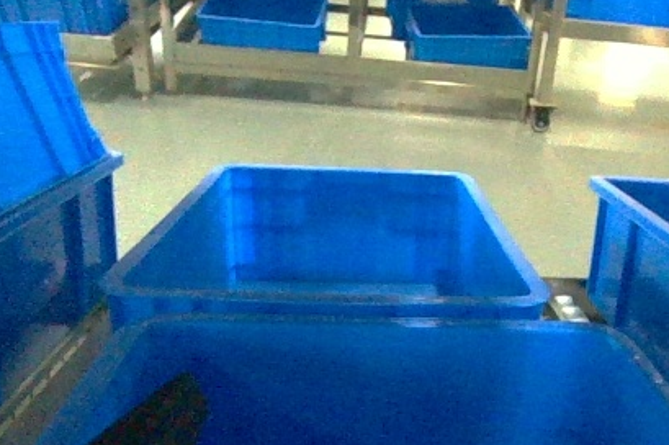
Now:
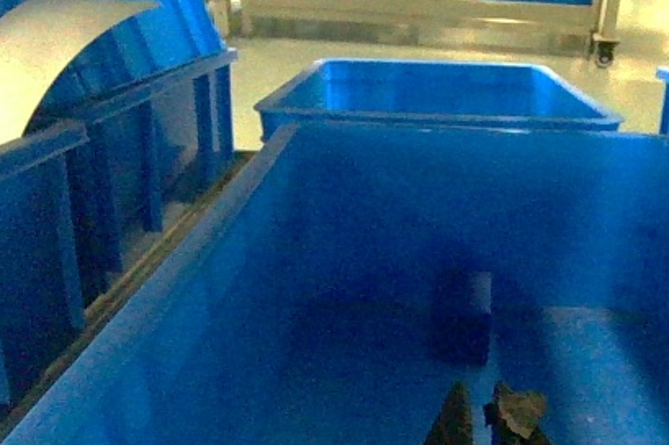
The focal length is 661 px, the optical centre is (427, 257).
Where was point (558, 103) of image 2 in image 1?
[482, 234]
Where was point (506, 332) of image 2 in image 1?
out of view
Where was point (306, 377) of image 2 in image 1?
out of view
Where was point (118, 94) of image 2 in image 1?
out of view
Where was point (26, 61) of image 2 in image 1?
out of view
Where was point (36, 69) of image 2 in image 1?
out of view
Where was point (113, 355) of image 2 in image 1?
out of view
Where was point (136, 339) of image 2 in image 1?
out of view
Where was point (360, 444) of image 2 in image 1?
out of view
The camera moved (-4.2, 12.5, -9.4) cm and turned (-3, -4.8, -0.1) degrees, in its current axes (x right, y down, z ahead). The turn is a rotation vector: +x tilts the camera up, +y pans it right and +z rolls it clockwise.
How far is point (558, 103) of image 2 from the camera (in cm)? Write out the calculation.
Match in image 1: (482, 234)
Lens distortion: small
Corrected for the turn = (482, 234) rotated by (3, 4.8, 0.1) degrees = (539, 199)
Shift in y = 199 - 103 = 96 px
Pixels from centre = 199 - 257 = -58 px
Depth = (focal length * move down - pixels from centre * move ahead) / shift = (661 * 12.5 - (-58) * (-9.4)) / 96 = (8262.5 - 545.2) / 96 = 7717.3 / 96 = 80.4 cm
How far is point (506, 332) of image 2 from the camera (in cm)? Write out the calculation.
Match in image 1: out of view, so can't triangulate
Depth: about 54.8 cm
